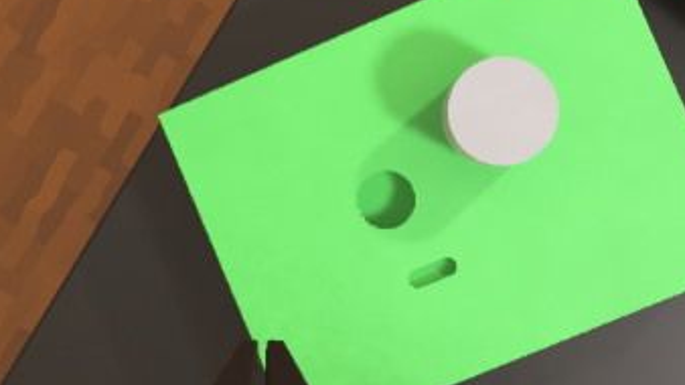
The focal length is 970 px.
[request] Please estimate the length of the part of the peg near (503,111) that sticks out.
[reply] 29 mm
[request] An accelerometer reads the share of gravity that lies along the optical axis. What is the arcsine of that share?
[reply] 88 degrees
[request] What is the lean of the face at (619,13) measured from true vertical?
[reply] 90 degrees
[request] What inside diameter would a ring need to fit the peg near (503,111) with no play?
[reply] 37 mm
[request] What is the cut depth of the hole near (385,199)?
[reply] 10 mm
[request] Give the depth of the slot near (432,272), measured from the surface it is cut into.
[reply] 5 mm
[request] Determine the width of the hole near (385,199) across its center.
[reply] 22 mm
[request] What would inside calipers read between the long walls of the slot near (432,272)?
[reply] 7 mm
